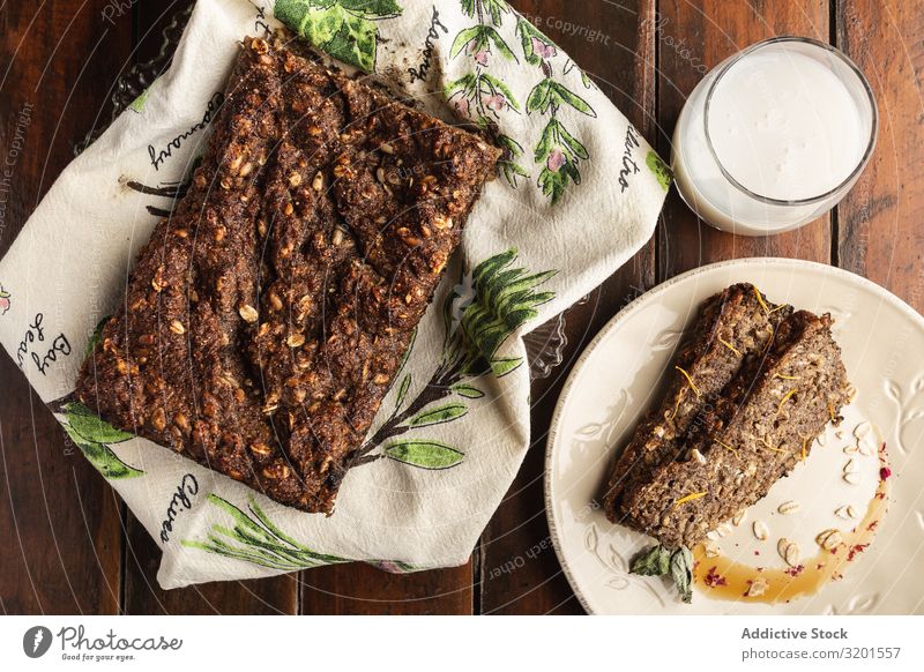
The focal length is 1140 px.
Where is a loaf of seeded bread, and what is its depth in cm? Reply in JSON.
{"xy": [288, 278], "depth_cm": 54.3}
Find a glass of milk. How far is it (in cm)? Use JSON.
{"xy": [773, 136], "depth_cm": 57.0}
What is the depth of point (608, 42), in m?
0.617
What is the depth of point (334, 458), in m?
0.545
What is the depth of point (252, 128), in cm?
54.2
